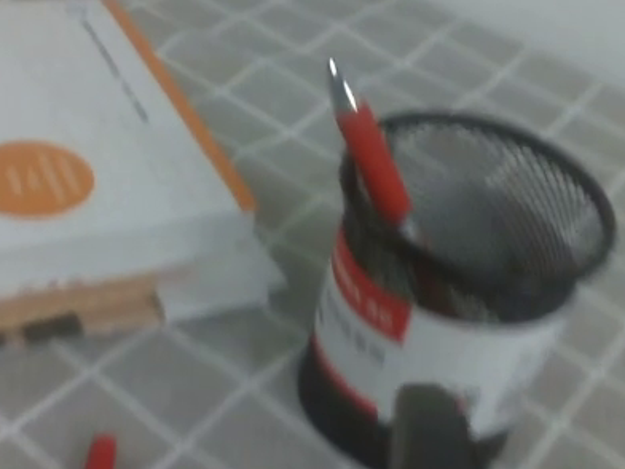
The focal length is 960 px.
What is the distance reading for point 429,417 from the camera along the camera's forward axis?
0.09 meters

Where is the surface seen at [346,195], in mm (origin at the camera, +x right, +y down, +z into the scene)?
(11, -13, 311)

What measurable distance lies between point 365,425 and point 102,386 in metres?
0.10

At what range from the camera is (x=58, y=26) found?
1.526ft

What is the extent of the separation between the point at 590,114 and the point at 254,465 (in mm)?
348

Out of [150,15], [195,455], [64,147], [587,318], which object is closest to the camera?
[195,455]

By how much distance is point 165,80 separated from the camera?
441 millimetres

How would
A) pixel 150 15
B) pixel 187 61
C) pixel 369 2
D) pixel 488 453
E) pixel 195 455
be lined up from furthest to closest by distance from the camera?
pixel 369 2
pixel 150 15
pixel 187 61
pixel 488 453
pixel 195 455

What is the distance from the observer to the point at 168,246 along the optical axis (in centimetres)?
36.7

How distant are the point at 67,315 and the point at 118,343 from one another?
22 mm

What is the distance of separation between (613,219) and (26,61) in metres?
0.26

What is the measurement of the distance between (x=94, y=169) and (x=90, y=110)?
4.4cm

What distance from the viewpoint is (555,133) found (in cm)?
56.1

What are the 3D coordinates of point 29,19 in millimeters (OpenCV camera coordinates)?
(-138, -105, 466)

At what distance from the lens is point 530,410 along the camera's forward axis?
39.1 cm

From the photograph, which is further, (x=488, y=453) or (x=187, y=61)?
(x=187, y=61)

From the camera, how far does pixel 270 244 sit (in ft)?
1.41

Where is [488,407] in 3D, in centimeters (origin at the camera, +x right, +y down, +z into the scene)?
(5.9, 5.9, 33.0)

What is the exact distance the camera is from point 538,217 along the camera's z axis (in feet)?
1.08

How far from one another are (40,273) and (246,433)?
95mm

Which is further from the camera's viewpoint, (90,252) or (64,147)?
(64,147)

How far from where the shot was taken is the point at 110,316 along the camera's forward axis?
14.57 inches
